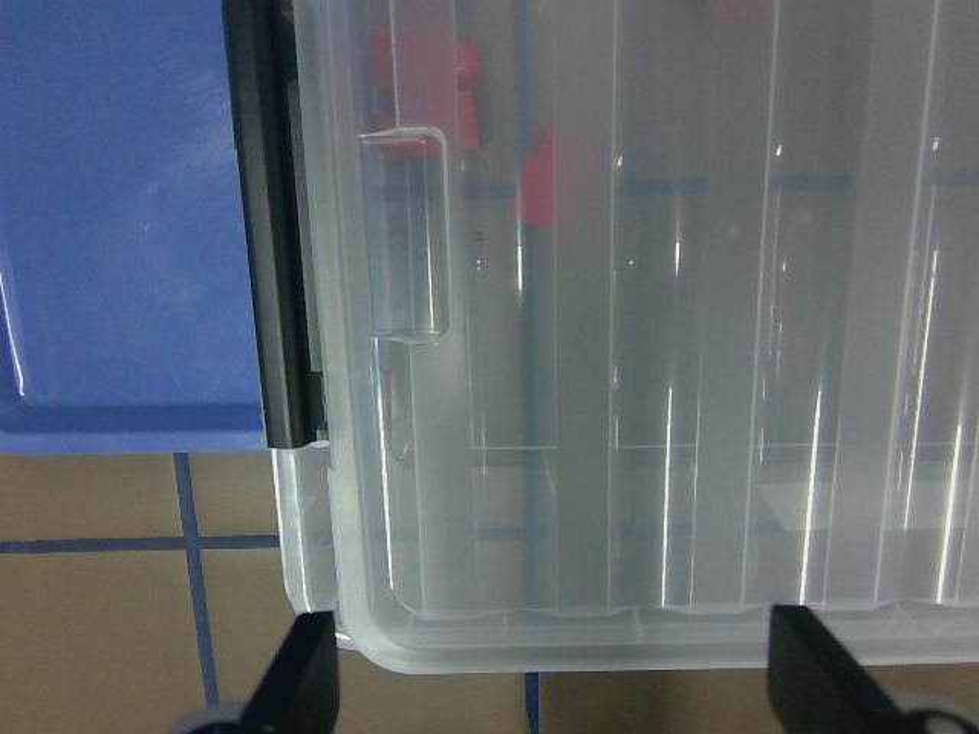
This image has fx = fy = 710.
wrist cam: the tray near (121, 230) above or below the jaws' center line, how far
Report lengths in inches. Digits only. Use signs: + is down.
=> -4.4
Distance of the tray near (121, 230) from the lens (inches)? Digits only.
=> 17.5
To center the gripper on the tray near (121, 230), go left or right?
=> left
